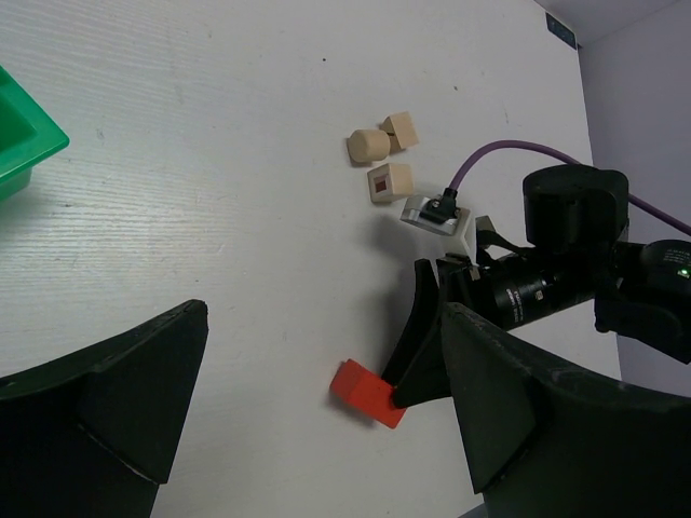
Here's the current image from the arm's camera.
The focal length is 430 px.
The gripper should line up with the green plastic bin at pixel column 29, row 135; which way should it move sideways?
Left.

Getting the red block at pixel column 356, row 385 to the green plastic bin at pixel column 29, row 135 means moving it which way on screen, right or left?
Left.

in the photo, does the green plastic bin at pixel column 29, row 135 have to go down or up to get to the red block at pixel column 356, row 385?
Down.

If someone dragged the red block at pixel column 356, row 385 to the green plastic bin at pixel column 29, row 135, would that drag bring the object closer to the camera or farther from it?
Closer.

